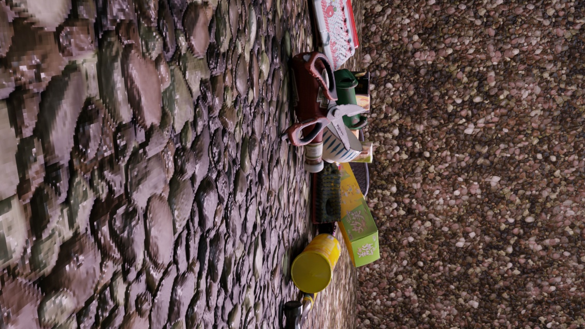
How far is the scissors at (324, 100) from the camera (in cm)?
75.9
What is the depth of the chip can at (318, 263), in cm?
90.3
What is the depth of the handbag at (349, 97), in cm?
108.8
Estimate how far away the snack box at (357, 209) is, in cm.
114.3
